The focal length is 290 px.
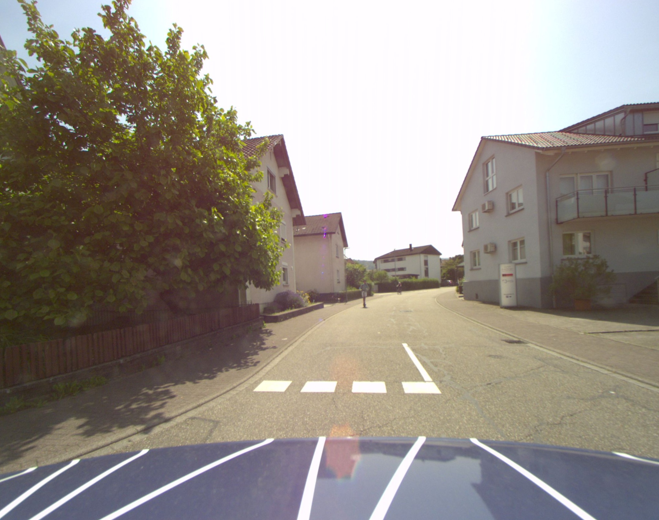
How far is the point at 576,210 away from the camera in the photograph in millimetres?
13441

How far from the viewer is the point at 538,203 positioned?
573 inches

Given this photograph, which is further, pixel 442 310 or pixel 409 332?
pixel 442 310

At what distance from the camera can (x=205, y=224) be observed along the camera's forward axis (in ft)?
21.4

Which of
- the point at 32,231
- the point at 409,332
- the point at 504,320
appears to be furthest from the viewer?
the point at 504,320

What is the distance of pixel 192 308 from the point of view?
12.5m

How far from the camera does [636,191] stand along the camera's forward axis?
1449cm

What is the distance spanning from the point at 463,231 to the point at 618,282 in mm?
9843

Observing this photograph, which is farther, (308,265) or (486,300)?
(308,265)

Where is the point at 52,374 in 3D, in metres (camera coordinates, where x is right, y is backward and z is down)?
(-3.99, -3.99, 1.64)

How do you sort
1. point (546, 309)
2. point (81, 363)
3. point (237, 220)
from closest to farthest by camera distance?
point (81, 363)
point (237, 220)
point (546, 309)

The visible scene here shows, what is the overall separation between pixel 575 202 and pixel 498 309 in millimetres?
5914

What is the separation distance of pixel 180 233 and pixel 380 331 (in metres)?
7.16

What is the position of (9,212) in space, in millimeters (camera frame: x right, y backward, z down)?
(-6175, -5646, -905)

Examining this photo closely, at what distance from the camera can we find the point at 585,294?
44.9 ft

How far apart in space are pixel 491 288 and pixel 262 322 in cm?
1494

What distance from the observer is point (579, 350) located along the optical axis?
6877 millimetres

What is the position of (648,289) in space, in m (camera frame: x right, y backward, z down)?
(14.82, -14.03, 1.41)

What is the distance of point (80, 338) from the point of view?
28.5 ft

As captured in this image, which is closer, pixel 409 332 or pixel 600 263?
pixel 409 332

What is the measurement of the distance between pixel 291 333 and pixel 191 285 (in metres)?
4.34

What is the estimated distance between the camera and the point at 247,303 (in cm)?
1229

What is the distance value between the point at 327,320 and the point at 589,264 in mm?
11437
